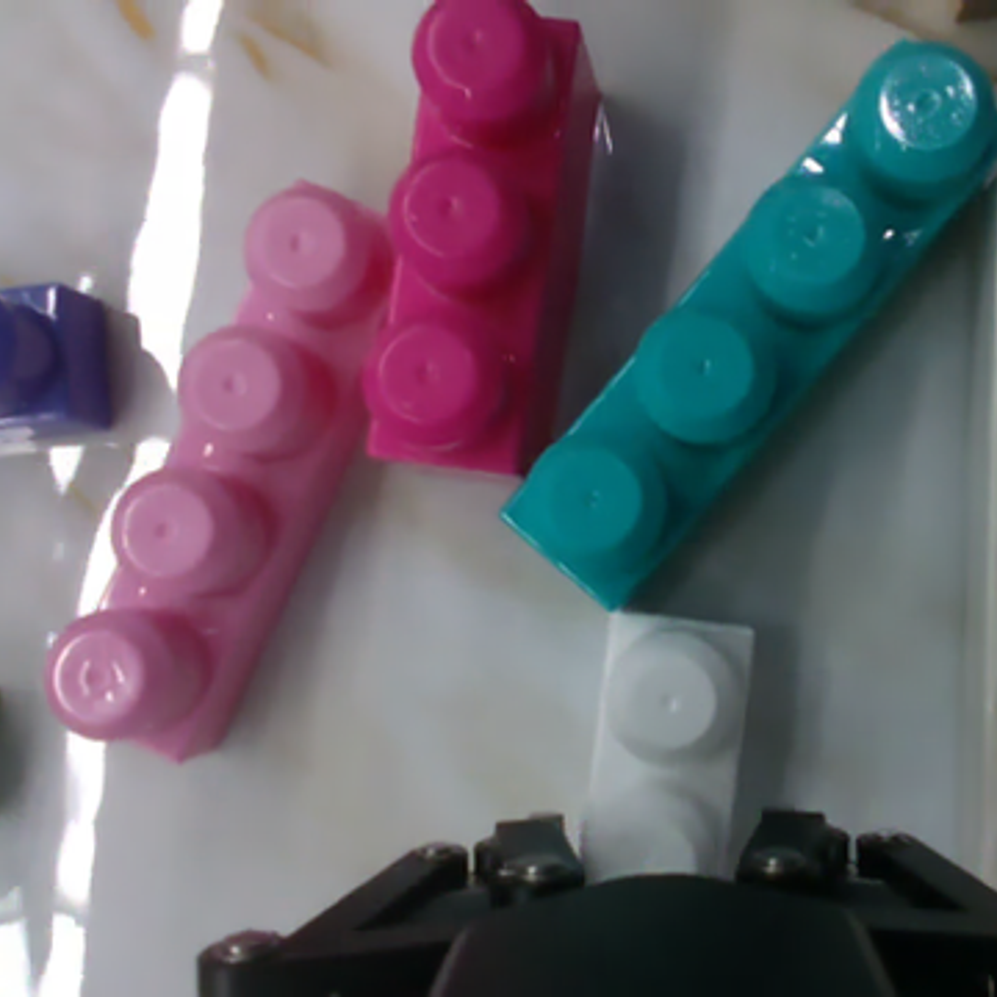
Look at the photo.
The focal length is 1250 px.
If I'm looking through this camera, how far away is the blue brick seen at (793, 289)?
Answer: 9.2 in.
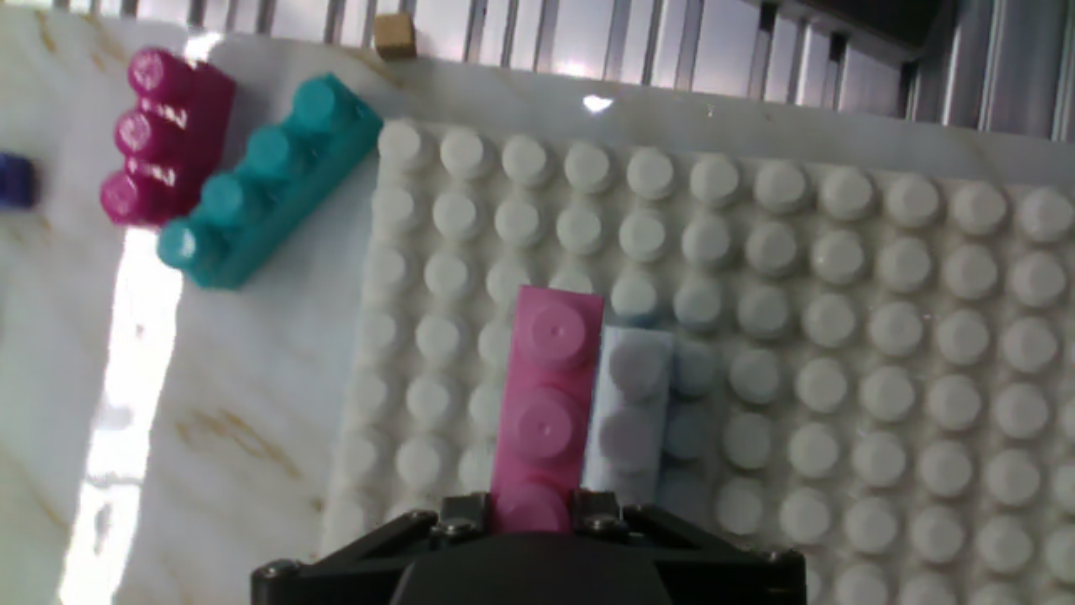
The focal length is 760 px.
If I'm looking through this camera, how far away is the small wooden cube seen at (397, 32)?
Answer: 15.8 in.
